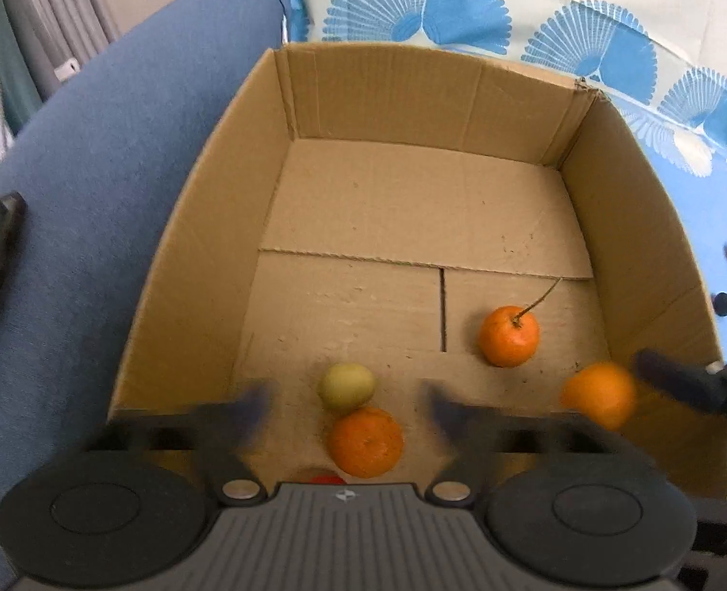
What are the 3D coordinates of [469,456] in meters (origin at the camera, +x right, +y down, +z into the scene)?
(0.024, 0.036, 0.073)

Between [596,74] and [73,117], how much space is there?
0.66 meters

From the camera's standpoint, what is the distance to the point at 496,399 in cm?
20.9

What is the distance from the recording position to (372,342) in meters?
0.23

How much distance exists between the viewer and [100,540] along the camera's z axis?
3.3 cm

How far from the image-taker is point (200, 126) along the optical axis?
0.723 ft

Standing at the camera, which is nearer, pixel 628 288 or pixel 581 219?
pixel 628 288

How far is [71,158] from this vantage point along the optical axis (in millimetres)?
146

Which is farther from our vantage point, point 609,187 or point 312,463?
point 609,187

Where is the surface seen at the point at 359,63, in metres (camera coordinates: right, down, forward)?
(-0.001, -0.183, 0.240)

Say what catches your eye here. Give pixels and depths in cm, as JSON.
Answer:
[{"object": "open cardboard box", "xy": [176, 285], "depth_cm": 14.8}, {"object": "yellow-green fruit", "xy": [347, 386], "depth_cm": 18.5}, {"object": "blue upholstered seat", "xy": [94, 170], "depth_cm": 15.1}]

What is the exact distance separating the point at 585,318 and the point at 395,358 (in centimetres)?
14.9

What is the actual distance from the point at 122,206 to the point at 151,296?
0.247 feet

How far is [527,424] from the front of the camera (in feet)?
0.30

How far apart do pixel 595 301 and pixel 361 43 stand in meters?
0.27

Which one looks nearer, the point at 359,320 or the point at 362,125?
the point at 359,320

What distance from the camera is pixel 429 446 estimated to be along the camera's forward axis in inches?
7.75

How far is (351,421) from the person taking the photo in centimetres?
17.3
